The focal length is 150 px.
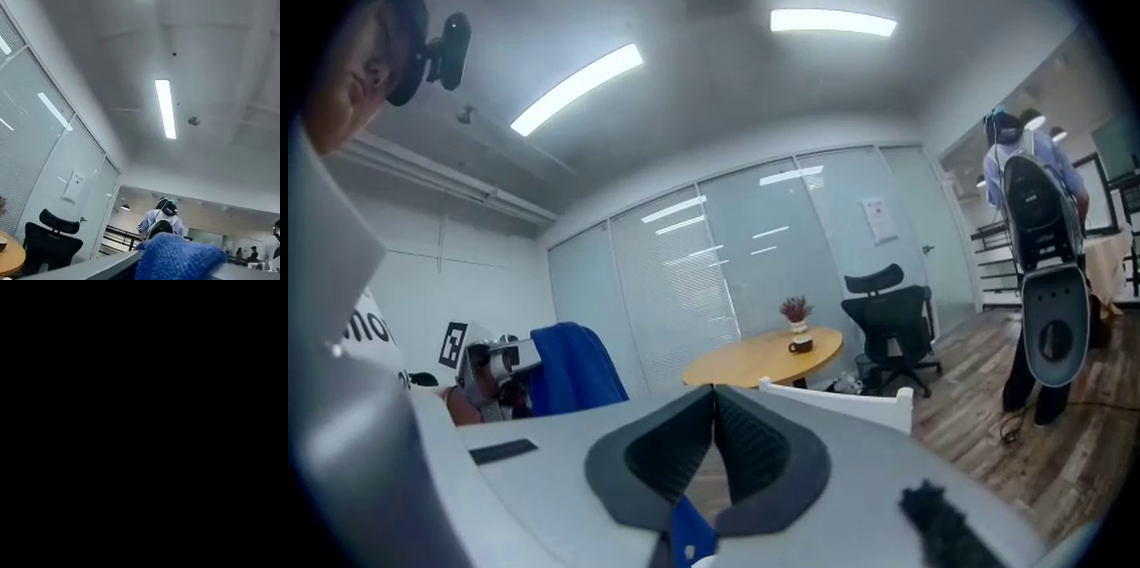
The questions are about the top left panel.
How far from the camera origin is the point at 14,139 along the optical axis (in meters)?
1.407

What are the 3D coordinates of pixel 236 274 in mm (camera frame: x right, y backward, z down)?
(46, -46, 62)

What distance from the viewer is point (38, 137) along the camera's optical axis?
168.4 centimetres

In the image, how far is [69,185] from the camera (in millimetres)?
2181

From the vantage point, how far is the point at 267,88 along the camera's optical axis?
2288 mm

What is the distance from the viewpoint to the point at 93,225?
2.792 metres

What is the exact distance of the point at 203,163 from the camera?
350.3 cm

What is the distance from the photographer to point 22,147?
149.7 cm

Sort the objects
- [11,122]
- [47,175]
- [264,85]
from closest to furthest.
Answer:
1. [11,122]
2. [47,175]
3. [264,85]

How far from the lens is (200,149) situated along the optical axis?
3.757 metres

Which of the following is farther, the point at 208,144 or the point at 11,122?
the point at 208,144

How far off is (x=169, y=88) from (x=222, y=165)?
7.937ft

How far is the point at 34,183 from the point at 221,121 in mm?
3573

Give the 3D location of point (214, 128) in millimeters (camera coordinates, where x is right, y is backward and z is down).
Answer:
(1721, -3387, -323)

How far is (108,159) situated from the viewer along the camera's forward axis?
10.550 feet

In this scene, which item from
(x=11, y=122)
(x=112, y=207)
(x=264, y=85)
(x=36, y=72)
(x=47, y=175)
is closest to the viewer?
(x=11, y=122)

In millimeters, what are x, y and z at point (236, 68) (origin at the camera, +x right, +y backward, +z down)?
(1585, -2295, -1281)

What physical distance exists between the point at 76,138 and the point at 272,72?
11.045ft

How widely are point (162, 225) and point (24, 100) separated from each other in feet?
6.356

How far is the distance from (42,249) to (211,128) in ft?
12.268

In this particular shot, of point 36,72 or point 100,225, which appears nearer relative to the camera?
point 36,72

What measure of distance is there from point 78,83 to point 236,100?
110.01 inches

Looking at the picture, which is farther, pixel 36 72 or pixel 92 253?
pixel 92 253
